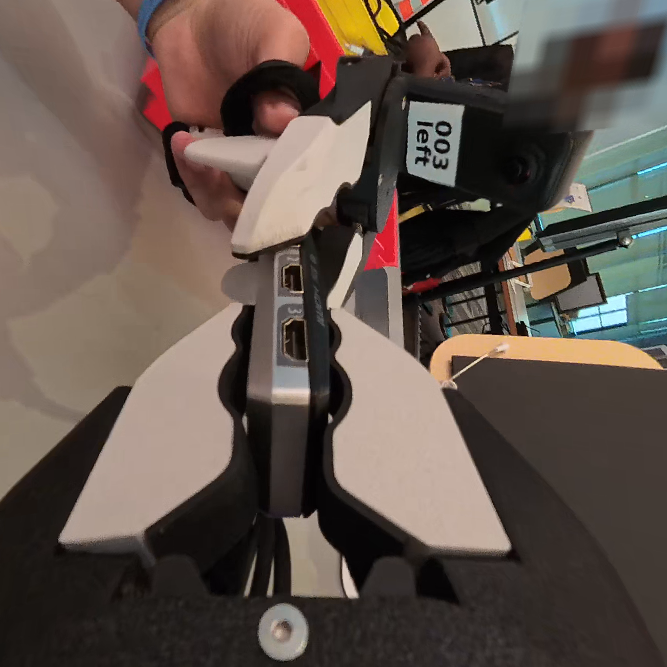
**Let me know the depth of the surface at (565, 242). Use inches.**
41.2

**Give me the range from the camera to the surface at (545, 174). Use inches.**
7.8

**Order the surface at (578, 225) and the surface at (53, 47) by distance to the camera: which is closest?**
surface at (53, 47)

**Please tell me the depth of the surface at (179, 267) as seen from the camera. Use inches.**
12.9

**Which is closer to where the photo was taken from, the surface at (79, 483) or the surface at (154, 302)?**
surface at (79, 483)

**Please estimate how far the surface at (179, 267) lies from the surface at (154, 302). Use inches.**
1.7

